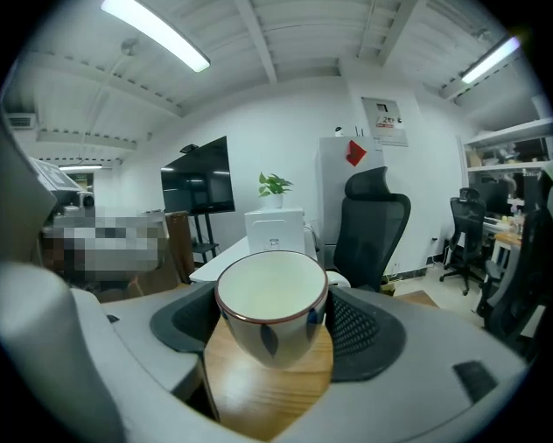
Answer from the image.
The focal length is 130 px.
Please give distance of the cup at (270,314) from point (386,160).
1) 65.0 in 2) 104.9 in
1)
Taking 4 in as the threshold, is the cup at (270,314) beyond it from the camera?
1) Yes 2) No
2)
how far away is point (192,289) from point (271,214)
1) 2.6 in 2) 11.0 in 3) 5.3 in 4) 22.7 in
4)
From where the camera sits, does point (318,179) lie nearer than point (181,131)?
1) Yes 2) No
1)
